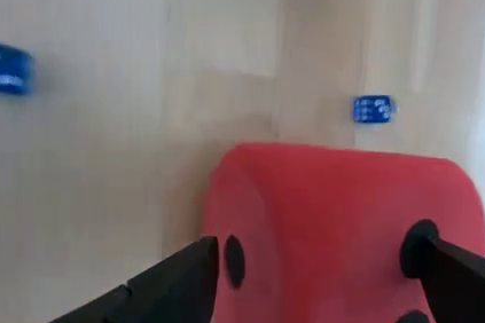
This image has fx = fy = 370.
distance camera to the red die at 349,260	9 cm
